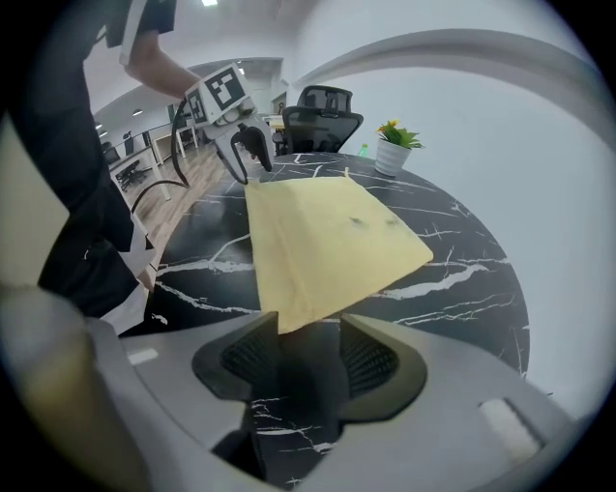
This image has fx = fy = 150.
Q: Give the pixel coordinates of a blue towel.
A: This photo doesn't show any blue towel.
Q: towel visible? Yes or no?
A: yes
